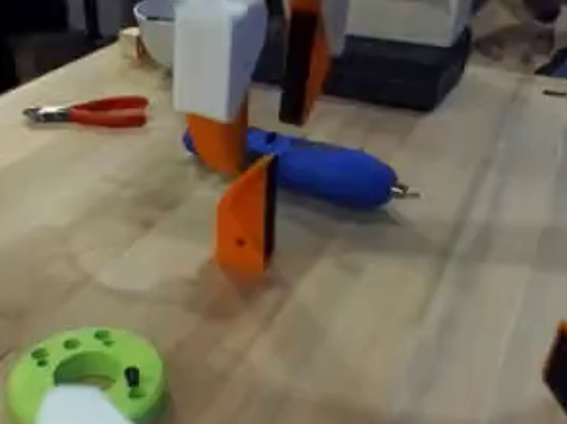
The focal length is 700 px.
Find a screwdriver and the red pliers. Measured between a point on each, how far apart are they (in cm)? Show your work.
Screwdriver: at (337, 175), depth: about 57.9 cm
Red pliers: at (119, 111), depth: about 77.2 cm
Gap in the image plane: about 23.5 cm
Depth gap = 77.2 - 57.9 = 19.3 cm
Straight-line distance = sqrt(gap in the image plane^2 + depth gap^2) = sqrt(23.5^2 + 19.3^2) = 30.4 cm
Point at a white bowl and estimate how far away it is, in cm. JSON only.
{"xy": [151, 12], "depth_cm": 88.0}
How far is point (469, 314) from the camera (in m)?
0.479
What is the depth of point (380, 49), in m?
0.774
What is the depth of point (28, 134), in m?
0.733
